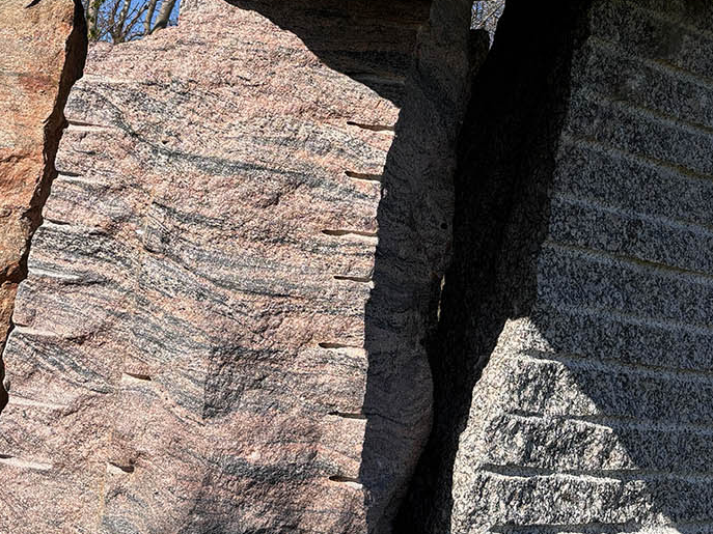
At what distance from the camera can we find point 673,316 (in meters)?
4.01

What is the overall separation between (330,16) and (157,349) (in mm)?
1123

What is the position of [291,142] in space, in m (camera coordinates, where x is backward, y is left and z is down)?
(-3.21, 0.19, -0.36)

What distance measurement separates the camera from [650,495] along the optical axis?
12.9 feet

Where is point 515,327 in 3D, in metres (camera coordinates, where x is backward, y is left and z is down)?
(-3.64, -0.52, 0.19)

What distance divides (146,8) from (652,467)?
12.1 metres

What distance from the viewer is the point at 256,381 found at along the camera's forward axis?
10.2 feet

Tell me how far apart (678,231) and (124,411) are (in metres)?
2.06

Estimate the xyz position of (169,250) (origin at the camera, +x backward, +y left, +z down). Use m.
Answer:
(-3.19, 0.54, -0.05)

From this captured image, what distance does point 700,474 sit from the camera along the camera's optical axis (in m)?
4.12

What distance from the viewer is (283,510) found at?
312 cm

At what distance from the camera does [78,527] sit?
331cm

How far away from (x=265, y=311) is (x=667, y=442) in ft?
5.52

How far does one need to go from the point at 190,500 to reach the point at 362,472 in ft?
1.60

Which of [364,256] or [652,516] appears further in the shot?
[652,516]

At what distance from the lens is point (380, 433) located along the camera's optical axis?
3282 mm

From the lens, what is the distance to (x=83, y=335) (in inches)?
131

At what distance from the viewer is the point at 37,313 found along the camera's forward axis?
3.38 m

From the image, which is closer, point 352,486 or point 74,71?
point 352,486

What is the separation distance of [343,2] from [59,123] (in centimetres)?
126
